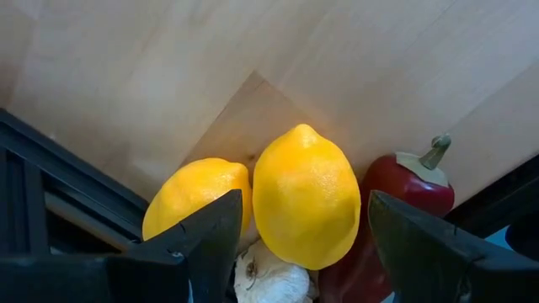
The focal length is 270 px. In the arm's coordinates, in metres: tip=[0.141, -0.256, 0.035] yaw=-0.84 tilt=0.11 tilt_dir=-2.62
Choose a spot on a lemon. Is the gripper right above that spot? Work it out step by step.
Lemon: at (306, 195)
Spot straight below the gripper: (296, 190)
Gap right in the picture ≈ 0.005 m
Gap up in the picture ≈ -0.002 m
Picture right, in the arm's axes = (cos(yaw), sin(yaw)) = (cos(-0.84), sin(-0.84)) = (0.667, -0.745)
Picture up, in the arm's axes = (-sin(yaw), cos(yaw)) = (0.745, 0.667)
Move = gap right · picture right + gap up · picture up = 0.005 · (0.667, -0.745) + (-0.002) · (0.745, 0.667) = (0.002, -0.005) m
Goal = tip + move = (0.141, -0.256) + (0.002, -0.005) = (0.143, -0.261) m
Distance to move = √(0.002² + (-0.005)²) = 0.005 m
Lined up (within 0.02 m)? 0.005 < 0.02, so yes
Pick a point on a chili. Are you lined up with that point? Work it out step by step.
Chili: at (406, 187)
Spot straight below the gripper: (296, 190)
Gap right in the picture ≈ 0.051 m
Gap up in the picture ≈ -0.003 m
Picture right, in the arm's axes = (cos(yaw), sin(yaw)) = (cos(-0.84), sin(-0.84)) = (0.667, -0.745)
Picture up, in the arm's axes = (-sin(yaw), cos(yaw)) = (0.745, 0.667)
Move = gap right · picture right + gap up · picture up = 0.051 · (0.667, -0.745) + (-0.003) · (0.745, 0.667) = (0.032, -0.040) m
Goal = tip + move = (0.141, -0.256) + (0.032, -0.040) = (0.173, -0.296) m
Distance to move = √(0.032² + (-0.040)²) = 0.051 m
Lined up (within 0.02 m)? 0.051 ≥ 0.02, so no
